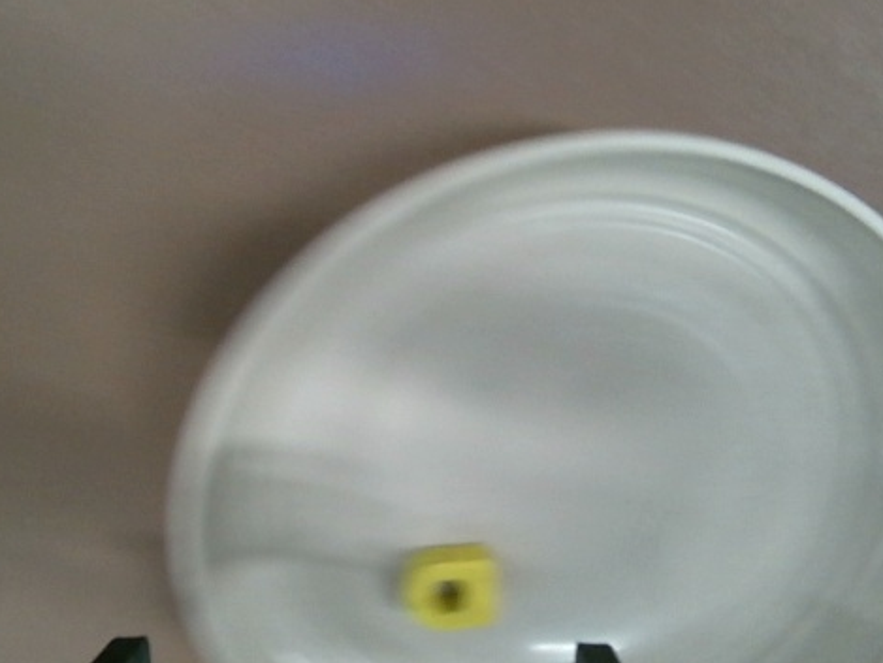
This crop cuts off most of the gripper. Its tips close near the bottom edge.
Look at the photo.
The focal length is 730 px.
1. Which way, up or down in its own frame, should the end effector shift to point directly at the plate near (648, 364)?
Up.
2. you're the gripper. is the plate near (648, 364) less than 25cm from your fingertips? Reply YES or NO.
YES.
